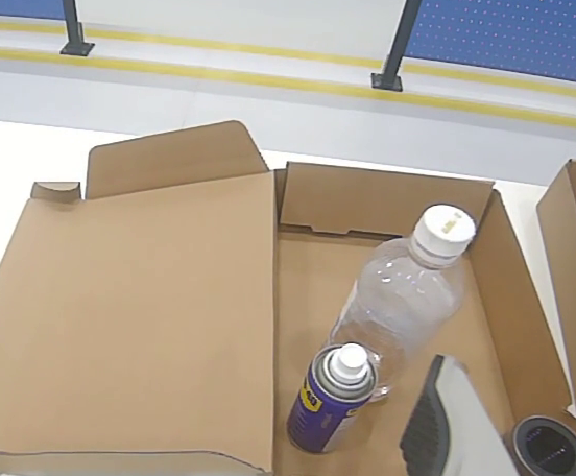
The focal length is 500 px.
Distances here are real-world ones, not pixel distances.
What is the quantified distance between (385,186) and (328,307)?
0.14m

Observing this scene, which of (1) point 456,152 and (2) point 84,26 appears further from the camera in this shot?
(2) point 84,26

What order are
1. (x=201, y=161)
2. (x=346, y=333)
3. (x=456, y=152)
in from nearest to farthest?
(x=346, y=333)
(x=201, y=161)
(x=456, y=152)

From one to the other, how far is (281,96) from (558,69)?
4.022ft

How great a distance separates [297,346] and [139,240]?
180mm

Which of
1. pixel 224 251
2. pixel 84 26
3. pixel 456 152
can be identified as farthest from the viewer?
pixel 84 26

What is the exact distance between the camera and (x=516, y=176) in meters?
2.19

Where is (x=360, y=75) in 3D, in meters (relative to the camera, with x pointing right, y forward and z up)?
(0.319, 2.572, 0.736)

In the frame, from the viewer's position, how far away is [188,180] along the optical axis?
523 millimetres

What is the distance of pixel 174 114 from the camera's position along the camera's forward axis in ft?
7.15

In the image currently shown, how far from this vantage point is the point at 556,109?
8.452 feet

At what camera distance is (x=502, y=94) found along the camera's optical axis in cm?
258.9

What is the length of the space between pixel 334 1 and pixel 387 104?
489mm

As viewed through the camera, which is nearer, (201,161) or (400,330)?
(400,330)

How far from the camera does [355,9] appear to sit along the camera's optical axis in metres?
2.41

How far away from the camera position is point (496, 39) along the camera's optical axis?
8.166ft

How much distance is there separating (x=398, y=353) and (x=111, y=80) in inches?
89.59

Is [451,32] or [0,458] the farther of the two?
[451,32]

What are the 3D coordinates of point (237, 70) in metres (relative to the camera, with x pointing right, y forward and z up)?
(-0.241, 2.490, 0.775)

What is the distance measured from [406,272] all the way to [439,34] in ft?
7.84

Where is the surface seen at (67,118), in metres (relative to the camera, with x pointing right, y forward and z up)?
(-0.916, 2.070, 0.515)

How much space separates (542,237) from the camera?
0.61 meters

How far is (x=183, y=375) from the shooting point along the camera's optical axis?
36.1 centimetres
